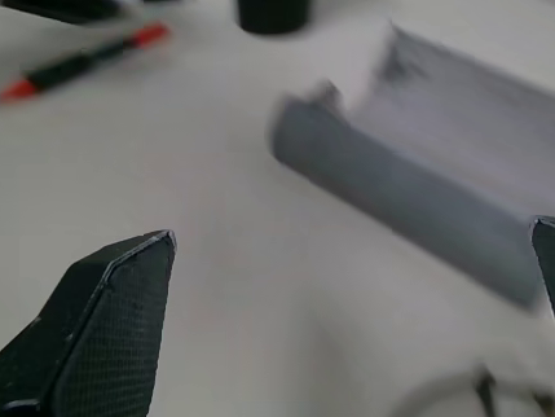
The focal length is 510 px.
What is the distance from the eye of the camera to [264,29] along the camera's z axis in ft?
1.249

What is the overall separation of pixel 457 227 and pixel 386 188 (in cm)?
3.8

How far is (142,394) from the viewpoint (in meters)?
0.081

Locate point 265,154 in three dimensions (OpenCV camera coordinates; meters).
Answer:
(-0.006, -0.030, 0.289)

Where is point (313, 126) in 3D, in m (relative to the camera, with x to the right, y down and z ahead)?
(0.019, -0.042, 0.263)

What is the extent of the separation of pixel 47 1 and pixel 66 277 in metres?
0.279

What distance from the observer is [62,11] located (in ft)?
1.000

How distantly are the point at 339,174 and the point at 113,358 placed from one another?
19.6cm

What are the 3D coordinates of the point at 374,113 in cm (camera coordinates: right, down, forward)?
(5.6, -5.5, 29.3)

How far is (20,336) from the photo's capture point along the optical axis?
64 mm

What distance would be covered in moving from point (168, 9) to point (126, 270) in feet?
1.228

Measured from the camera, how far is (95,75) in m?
0.348

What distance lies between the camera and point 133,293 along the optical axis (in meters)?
0.080

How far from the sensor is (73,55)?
0.350 m

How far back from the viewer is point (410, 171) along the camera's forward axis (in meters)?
0.236

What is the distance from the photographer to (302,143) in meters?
0.266
